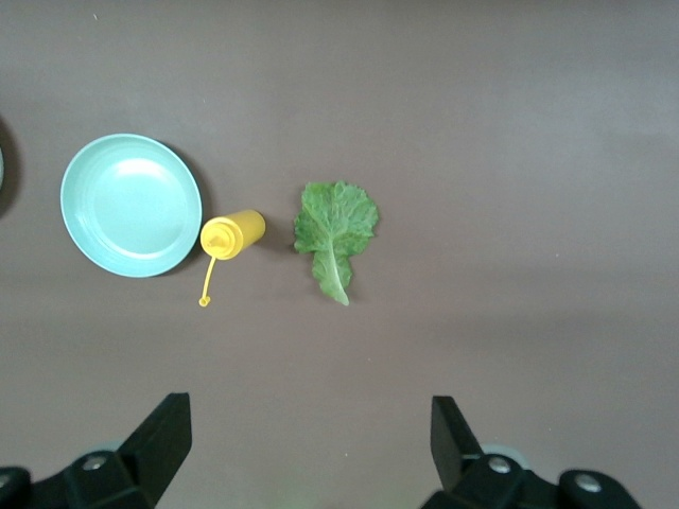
Seen from the camera, does reaching the leaf from its left put the hand between the yellow squeeze bottle at x=229, y=233 and the leaf?
yes
Splitting the image with a vertical line between the yellow squeeze bottle at x=229, y=233 and the leaf, is the leaf in the left or right part?
right
